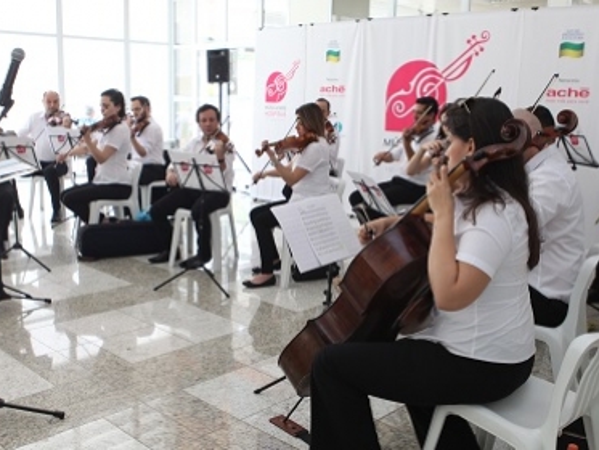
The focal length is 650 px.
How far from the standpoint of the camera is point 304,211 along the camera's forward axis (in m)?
2.89

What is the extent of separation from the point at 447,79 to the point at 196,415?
470 cm

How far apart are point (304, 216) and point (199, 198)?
90.1 inches

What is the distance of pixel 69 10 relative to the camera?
32.5 feet

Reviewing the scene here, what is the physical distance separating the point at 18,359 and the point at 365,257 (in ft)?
7.01

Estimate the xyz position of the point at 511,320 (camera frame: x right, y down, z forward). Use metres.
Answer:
(0.57, 0.26, 1.75)

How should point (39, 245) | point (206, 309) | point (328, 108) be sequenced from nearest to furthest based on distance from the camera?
point (206, 309) < point (39, 245) < point (328, 108)

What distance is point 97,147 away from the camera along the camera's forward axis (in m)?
5.38

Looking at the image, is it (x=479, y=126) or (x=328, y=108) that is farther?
(x=328, y=108)

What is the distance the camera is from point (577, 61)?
5.58m

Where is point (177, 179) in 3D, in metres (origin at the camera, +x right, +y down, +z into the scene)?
(-0.97, -0.37, 5.17)

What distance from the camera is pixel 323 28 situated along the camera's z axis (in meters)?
7.36

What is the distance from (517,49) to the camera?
231 inches

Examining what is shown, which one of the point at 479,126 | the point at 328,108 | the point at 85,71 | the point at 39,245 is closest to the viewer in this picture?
the point at 479,126

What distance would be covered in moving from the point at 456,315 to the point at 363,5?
731cm

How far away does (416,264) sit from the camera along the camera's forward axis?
5.91 feet

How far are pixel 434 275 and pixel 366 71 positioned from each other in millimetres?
5696

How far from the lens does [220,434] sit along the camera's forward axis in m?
2.51

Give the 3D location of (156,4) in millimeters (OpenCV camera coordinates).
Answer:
(-2393, -3698, 10835)

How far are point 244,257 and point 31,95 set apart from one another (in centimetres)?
610

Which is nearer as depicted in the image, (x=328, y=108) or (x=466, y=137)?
(x=466, y=137)

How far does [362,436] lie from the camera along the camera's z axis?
187 cm

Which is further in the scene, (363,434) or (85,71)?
(85,71)
